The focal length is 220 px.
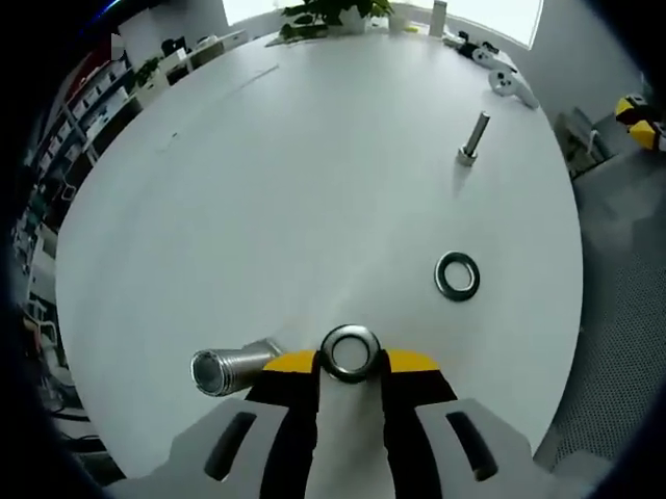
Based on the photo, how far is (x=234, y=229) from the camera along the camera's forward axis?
0.161 meters

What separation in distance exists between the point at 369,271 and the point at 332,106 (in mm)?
212

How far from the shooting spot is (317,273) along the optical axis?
0.474ft

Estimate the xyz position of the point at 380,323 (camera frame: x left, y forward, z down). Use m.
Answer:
(-0.020, 0.131, 0.044)

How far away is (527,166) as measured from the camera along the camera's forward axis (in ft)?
0.622

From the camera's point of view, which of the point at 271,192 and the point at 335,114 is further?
the point at 335,114

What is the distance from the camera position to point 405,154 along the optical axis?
0.188 metres

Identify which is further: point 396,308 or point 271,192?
point 271,192

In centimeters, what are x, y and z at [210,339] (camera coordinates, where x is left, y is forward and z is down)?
(9.8, 12.7, 6.2)

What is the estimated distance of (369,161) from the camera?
0.184m

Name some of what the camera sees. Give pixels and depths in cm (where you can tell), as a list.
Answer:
- dark-looking metal ring (458, 276)
- short silver metal cylinder (231, 366): 6.8 cm
- shiny silver metal washer (350, 351): 12.5 cm
- upright silver threaded stud (474, 137): 15.4 cm
- big round white table (260, 187): 17.6 cm

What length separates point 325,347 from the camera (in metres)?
0.123

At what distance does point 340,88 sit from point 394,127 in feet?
0.406

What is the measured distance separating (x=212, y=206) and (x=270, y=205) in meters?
0.061

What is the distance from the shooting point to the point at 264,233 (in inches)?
6.22

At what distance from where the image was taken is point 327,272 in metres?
0.145

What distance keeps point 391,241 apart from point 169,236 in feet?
0.671

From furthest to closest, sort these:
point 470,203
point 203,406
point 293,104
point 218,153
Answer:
point 293,104, point 218,153, point 470,203, point 203,406
